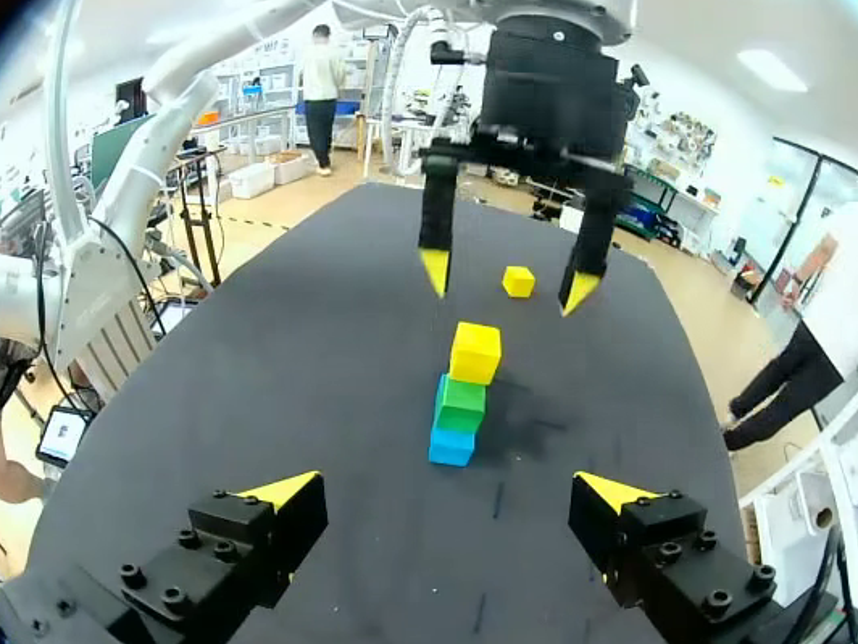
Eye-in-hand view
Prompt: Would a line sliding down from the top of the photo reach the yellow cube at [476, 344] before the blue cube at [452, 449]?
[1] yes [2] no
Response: [1] yes

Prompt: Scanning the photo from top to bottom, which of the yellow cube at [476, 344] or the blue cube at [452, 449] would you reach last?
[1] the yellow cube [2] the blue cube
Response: [2] the blue cube

